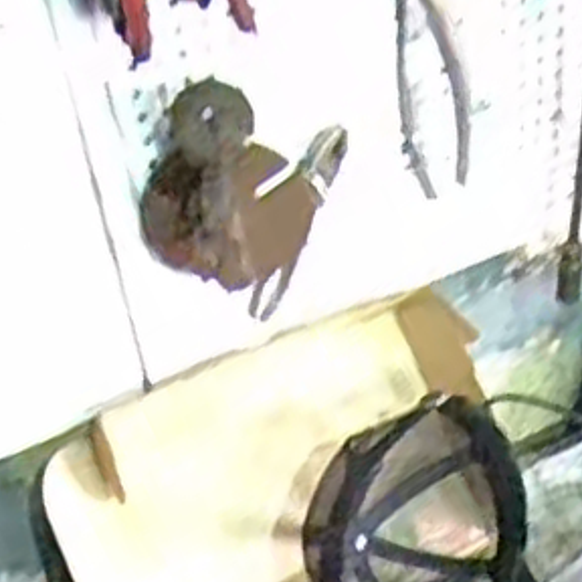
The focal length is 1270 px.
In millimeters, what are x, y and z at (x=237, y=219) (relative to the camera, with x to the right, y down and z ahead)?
(-33, -44, 814)

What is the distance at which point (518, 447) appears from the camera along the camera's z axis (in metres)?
1.145

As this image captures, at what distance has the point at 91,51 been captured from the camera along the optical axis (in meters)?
0.770

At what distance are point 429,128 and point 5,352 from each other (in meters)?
0.326

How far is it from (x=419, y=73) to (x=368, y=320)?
21.5cm

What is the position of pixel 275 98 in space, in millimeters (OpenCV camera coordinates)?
(-9, -121, 826)

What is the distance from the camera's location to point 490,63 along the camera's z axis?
35.09 inches

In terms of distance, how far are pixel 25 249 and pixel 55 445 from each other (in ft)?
0.589

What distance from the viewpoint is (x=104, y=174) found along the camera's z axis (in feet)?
2.669

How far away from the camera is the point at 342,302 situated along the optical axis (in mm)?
947

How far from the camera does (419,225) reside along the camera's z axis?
0.939m

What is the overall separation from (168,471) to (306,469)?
0.112 metres

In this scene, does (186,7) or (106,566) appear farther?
(106,566)

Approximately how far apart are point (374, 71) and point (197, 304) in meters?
0.199

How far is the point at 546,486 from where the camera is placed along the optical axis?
113.0 cm

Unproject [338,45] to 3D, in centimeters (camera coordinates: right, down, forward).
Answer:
(3.1, -15.5, 83.1)

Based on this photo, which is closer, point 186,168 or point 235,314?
point 186,168

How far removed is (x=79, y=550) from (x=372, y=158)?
1.107ft

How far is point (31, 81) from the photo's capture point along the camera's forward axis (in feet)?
2.522

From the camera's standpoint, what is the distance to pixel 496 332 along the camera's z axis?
43.78 inches
